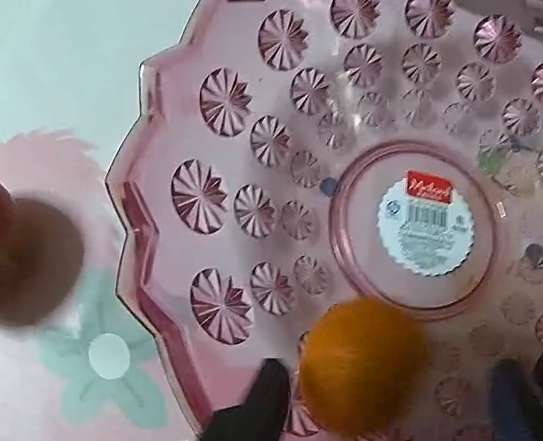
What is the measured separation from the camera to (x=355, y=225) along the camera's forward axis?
223 millimetres

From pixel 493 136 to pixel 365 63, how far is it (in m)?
0.088

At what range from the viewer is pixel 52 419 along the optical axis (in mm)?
185

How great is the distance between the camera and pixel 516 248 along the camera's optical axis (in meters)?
0.226

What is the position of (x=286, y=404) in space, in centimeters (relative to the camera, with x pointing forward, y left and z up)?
(10.1, -0.2, -4.4)

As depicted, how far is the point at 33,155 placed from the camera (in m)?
0.220

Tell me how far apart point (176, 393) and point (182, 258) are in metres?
0.048

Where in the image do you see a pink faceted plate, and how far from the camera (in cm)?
(271,142), 20.6 cm

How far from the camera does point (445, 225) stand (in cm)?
22.5

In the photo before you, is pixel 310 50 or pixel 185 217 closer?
pixel 185 217

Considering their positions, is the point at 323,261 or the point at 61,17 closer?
the point at 323,261

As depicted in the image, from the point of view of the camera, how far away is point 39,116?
22.7cm

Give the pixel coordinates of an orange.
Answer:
(362, 376)

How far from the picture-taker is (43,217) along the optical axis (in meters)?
0.212

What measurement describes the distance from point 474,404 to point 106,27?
289 millimetres

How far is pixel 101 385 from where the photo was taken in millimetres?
192

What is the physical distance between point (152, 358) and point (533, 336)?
19.4cm

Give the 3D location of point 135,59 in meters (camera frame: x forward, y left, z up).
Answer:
(0.241, 0.082, 0.092)

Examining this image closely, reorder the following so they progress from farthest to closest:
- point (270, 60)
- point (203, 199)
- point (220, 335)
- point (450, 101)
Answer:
point (450, 101) > point (270, 60) > point (203, 199) > point (220, 335)
